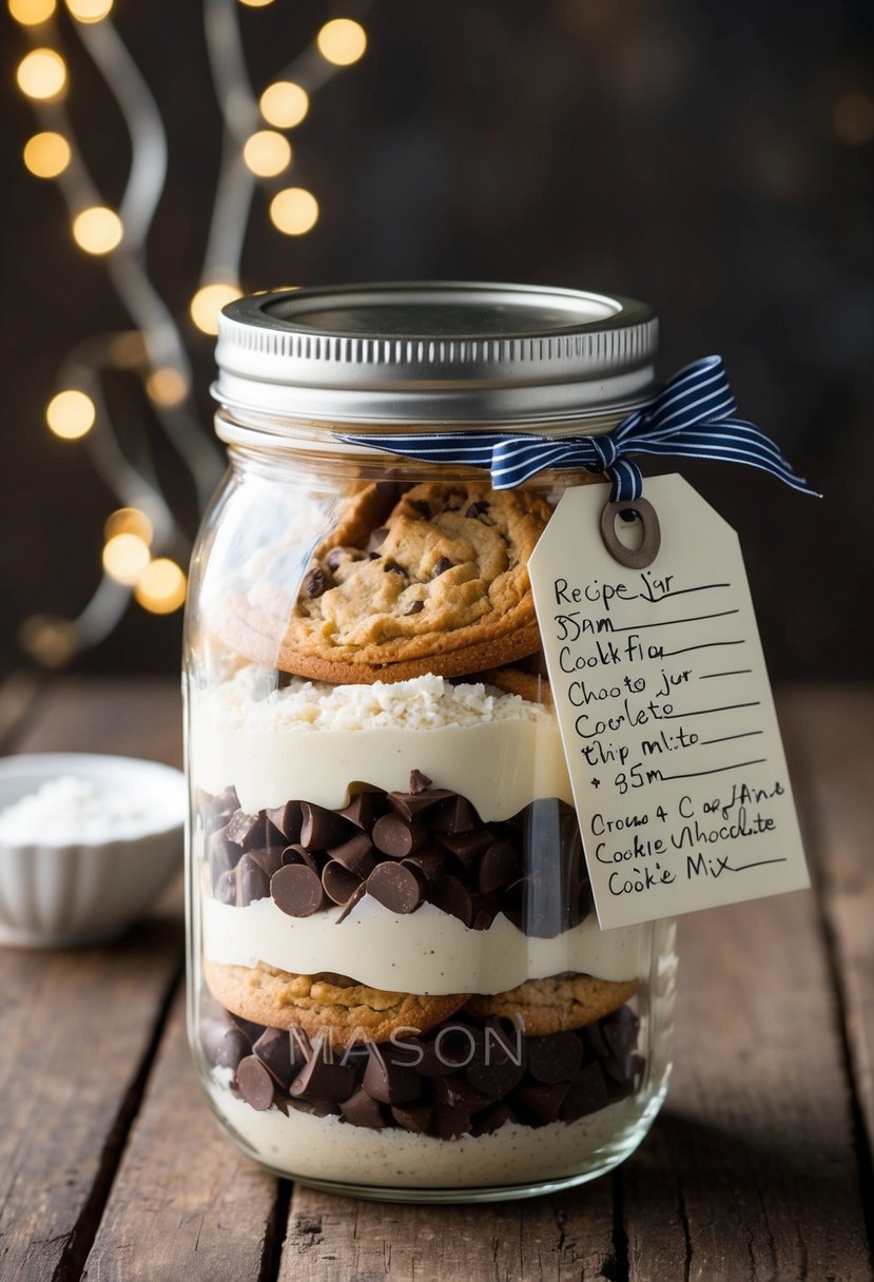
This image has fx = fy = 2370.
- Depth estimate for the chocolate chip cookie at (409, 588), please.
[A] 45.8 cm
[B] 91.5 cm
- A
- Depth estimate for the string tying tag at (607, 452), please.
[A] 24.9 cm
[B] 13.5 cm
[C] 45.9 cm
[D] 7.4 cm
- C
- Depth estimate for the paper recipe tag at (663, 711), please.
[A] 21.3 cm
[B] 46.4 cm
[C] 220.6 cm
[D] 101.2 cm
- B
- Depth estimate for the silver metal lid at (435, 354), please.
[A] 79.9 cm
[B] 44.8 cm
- B
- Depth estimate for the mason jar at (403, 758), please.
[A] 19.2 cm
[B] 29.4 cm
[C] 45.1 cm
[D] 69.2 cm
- C
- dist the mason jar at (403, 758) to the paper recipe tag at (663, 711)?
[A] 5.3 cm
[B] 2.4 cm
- A
